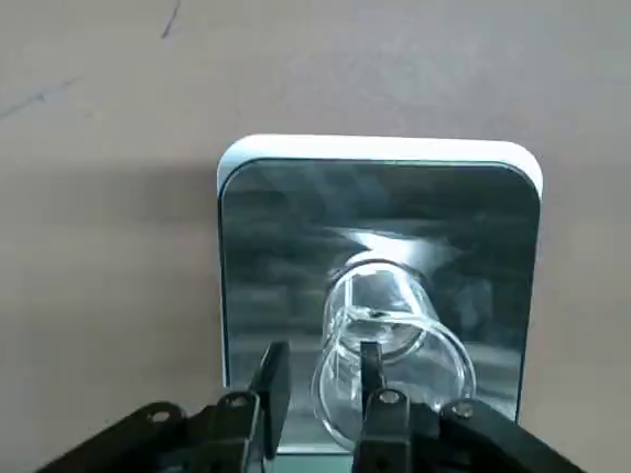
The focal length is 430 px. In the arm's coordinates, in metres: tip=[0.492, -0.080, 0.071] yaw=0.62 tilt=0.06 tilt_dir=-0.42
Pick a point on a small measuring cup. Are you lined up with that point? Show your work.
Small measuring cup: at (383, 330)
Going straight down, the gripper lands at: (327, 349)
Offset right in the image ≈ 0.022 m
Offset up in the image ≈ 0.005 m
Image right, in the arm's axes = (cos(yaw), sin(yaw)) = (cos(0.62), sin(0.62)) = (0.814, 0.581)
Image up, in the arm's axes = (-sin(yaw), cos(yaw)) = (-0.581, 0.814)
Move = offset right × image right + offset up × image up = 0.022 × (0.814, 0.581) + 0.005 × (-0.581, 0.814) = (0.015, 0.017) m
Goal = tip + move = (0.492, -0.080) + (0.015, 0.017) = (0.507, -0.063) m
Distance to move = √(0.015² + 0.017²) = 0.023 m
Lined up (within 0.02 m)? 0.023 ≥ 0.02, so no
